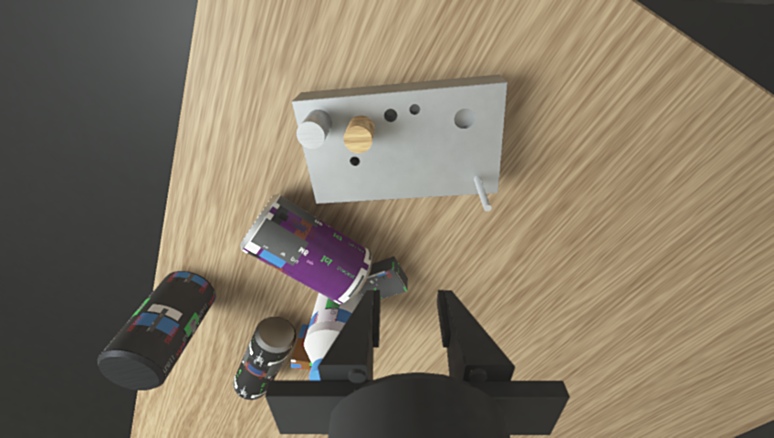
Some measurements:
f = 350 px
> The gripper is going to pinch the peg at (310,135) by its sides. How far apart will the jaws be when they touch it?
around 22 millimeters
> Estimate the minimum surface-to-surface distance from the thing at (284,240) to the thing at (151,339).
around 118 millimeters
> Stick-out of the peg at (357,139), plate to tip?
around 26 millimeters
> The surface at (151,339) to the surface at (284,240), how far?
around 180 millimeters
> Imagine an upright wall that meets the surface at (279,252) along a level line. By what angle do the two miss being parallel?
around 78°
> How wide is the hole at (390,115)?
around 11 millimeters
